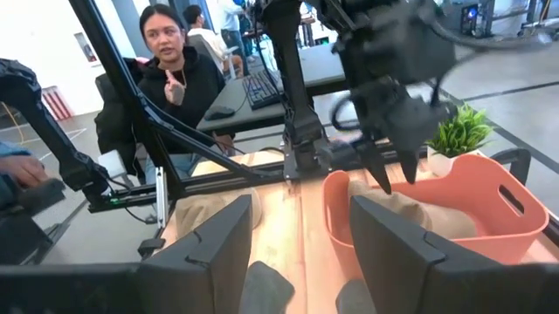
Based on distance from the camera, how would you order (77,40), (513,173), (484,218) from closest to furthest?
(484,218) < (513,173) < (77,40)

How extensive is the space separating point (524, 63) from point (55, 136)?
162.37 inches

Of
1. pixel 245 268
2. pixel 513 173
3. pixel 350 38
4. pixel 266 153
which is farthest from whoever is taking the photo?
pixel 266 153

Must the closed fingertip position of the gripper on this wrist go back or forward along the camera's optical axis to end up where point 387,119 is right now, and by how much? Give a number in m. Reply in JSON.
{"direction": "forward", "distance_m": 0.218}

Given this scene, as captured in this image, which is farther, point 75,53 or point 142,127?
point 75,53

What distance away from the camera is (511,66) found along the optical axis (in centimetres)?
304.0

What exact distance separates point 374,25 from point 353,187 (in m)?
0.29

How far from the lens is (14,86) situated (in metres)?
0.61

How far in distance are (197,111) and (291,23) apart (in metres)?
0.86

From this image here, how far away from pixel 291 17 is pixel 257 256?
1.515ft

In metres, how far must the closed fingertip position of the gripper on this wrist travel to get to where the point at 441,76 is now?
0.24

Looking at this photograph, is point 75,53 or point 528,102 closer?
point 528,102

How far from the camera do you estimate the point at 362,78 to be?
1.071ft

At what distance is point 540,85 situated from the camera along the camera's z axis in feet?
8.45

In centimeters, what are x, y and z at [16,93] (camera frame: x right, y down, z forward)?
(-57.2, -14.4, 61.7)

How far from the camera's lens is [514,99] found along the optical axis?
8.031 ft

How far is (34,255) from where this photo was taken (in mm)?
2075

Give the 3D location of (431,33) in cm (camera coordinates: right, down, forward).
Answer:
(14.2, -11.6, 25.8)

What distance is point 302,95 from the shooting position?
2.020 ft

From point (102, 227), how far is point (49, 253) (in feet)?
1.26

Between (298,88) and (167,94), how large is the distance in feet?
2.82

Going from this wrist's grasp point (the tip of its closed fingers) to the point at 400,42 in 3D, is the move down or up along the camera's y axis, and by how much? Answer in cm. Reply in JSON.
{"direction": "up", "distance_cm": 12.4}

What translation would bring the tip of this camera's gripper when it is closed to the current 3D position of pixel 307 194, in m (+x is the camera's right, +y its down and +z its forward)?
(0.063, 0.064, 0.562)

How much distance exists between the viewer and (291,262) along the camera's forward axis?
20.21 inches

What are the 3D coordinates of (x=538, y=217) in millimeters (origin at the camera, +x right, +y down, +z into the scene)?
(336, 75, 360)

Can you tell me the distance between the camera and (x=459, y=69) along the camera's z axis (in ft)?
10.92

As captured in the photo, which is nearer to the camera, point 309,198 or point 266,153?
point 309,198
